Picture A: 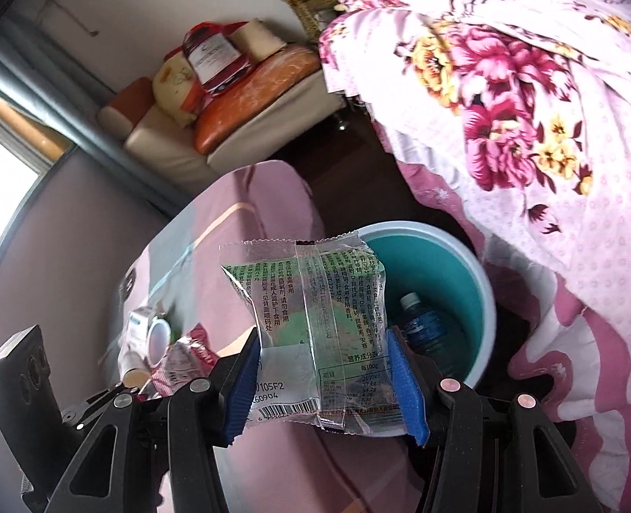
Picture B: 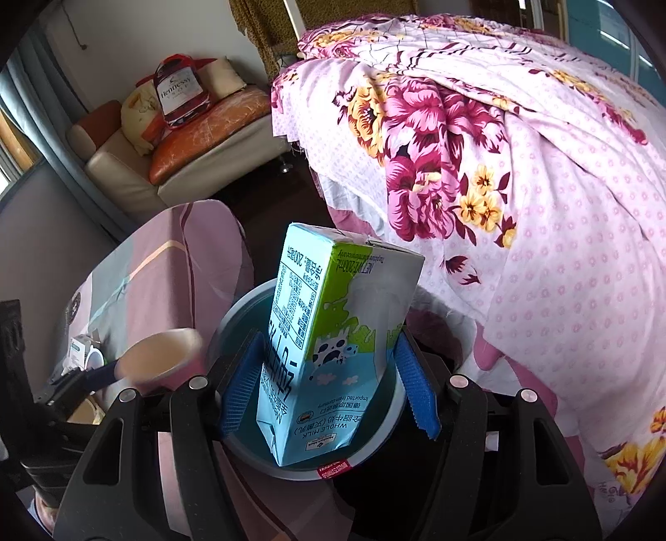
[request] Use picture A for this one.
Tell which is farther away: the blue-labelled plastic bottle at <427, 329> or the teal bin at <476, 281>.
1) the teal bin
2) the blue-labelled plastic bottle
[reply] 2
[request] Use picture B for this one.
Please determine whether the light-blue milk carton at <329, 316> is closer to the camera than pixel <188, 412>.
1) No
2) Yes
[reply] 1
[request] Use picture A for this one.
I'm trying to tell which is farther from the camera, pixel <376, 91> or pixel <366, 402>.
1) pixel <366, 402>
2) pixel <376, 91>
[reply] 2
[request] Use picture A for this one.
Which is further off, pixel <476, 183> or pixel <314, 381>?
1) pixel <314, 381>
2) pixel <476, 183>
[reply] 2
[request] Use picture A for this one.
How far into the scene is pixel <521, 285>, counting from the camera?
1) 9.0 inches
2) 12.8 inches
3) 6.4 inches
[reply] 2
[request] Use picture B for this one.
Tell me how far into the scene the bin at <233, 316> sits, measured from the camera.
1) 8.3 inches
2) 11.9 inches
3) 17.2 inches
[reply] 2
